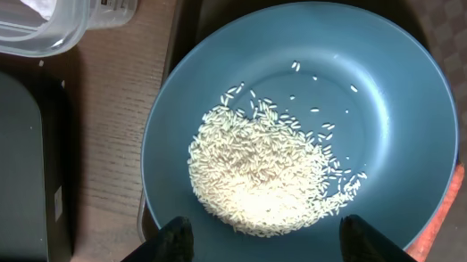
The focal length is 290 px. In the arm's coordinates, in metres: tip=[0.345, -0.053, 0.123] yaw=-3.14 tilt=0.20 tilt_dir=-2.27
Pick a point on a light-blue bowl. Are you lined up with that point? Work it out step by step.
Light-blue bowl: pixel (351, 48)
Spot straight below the gripper: (244, 123)
Offset right in the picture ≈ 0.070 m
Offset up in the picture ≈ 0.054 m
Picture right, in the arm's axes = (cos(yaw), sin(yaw)) = (cos(-3.14), sin(-3.14)) = (-1.000, -0.002)
Picture up, in the arm's axes = (-sin(yaw), cos(yaw)) = (0.002, -1.000)
Move = offset right * picture right + offset up * picture up = 0.070 * (-1.000, -0.002) + 0.054 * (0.002, -1.000) = (-0.070, -0.054) m
Target = tip + move = (0.345, -0.053) + (-0.070, -0.054) = (0.275, -0.107) m
Distance to move = sqrt((-0.070)^2 + (-0.054)^2) = 0.088 m
Lined up (within 0.02 m)? 0.088 >= 0.02, so no
